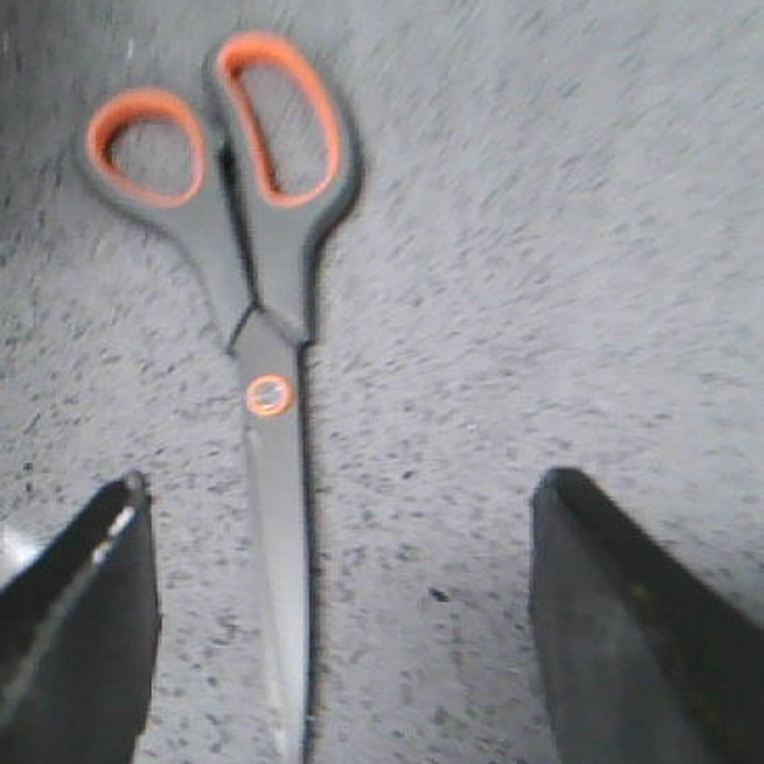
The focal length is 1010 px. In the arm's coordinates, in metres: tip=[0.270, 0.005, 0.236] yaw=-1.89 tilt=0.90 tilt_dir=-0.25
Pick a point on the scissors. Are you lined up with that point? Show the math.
Scissors: at (252, 237)
Where the gripper would land if it went straight down: (399, 705)
Gap right in the image ≈ -0.032 m
Gap up in the image ≈ 0.117 m
Image right, in the arm's axes = (cos(yaw), sin(yaw)) = (cos(-1.89), sin(-1.89)) = (-0.314, -0.949)
Image up, in the arm's axes = (-sin(yaw), cos(yaw)) = (0.949, -0.314)
Move = gap right × image right + gap up × image up = -0.032 × (-0.314, -0.949) + 0.117 × (0.949, -0.314) = (0.121, -0.006) m
Goal = tip + move = (0.270, 0.005) + (0.121, -0.006) = (0.391, -0.001) m
Distance to move = √(0.121² + (-0.006)²) = 0.121 m
Lined up (within 0.02 m)? 0.121 ≥ 0.02, so no
